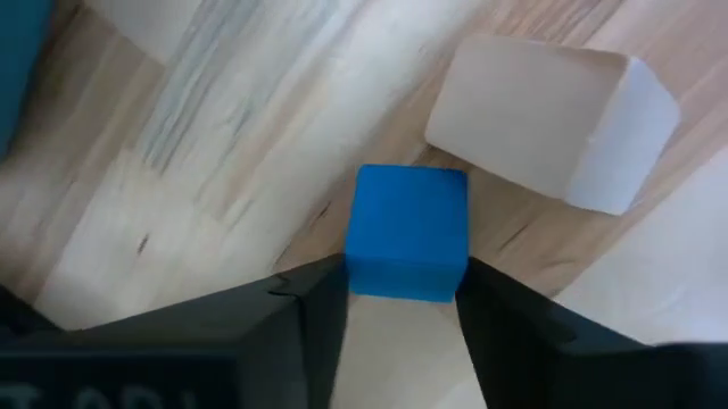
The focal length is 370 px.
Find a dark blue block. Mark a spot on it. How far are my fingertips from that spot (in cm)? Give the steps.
Where the fingertips would meet: at (401, 272), depth ≈ 11.0 cm
Dark blue block: at (407, 227), depth ≈ 9.9 cm
Ahead = object depth - fingertip depth = 9.9 - 11.0 = -1.1 cm
Right of the fingertips ≈ 0.1 cm
Down from the fingertips ≈ -1.4 cm
Total distance = √(ahead² + right² + down²) = √((-1.1)² + 0.1² + (-1.4)²) = 1.8 cm
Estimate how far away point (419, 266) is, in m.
0.10
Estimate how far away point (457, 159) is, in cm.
10.9
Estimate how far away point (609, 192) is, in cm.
8.9
